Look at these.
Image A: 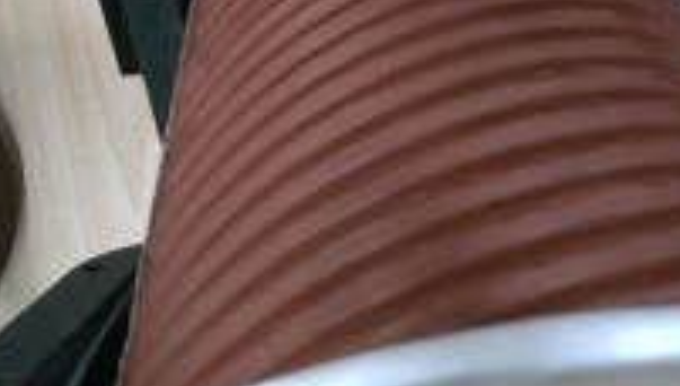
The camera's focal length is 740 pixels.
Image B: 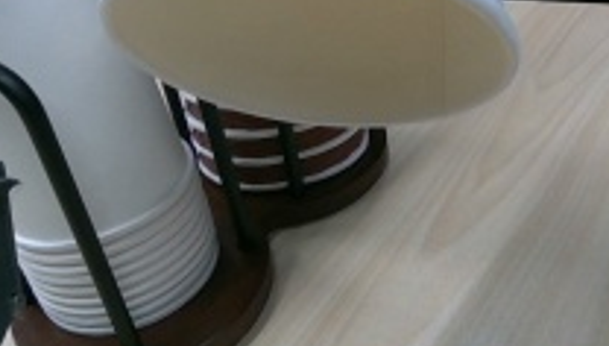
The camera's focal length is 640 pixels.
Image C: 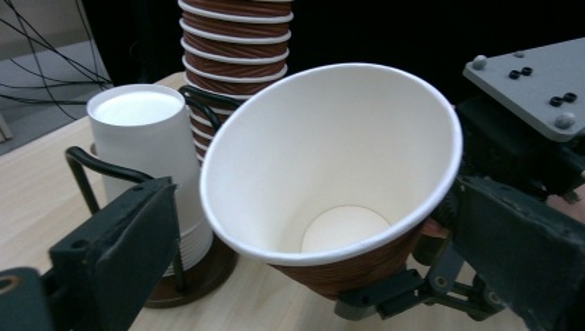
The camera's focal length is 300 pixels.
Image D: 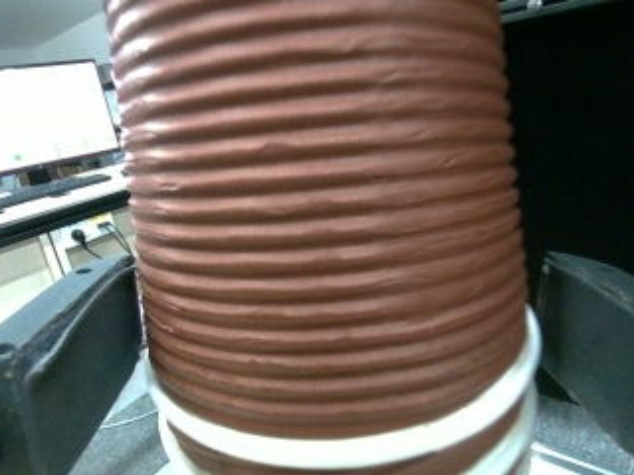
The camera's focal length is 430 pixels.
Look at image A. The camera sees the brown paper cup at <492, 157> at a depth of 5.0cm.
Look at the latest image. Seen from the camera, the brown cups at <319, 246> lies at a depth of 5.2cm.
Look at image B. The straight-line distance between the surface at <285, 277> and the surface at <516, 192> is 10.9cm.
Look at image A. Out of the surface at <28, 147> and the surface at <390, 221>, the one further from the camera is the surface at <28, 147>.
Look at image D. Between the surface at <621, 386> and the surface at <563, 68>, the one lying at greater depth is the surface at <563, 68>.
